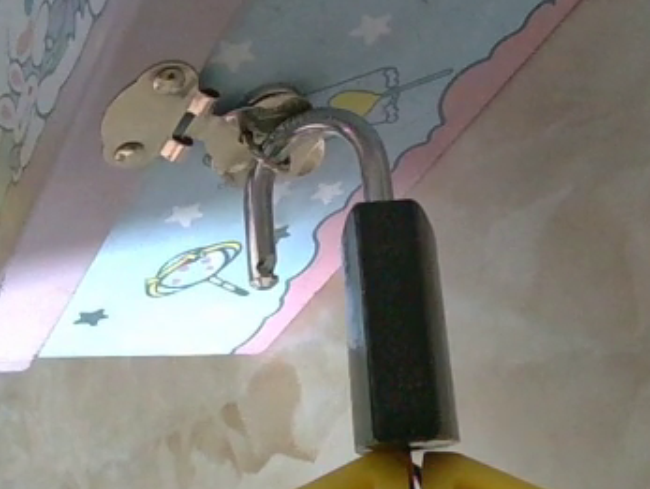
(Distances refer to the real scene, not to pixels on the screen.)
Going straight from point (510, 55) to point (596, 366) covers 0.06 m.
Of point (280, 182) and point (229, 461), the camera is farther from point (229, 461).
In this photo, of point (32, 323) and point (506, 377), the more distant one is point (32, 323).
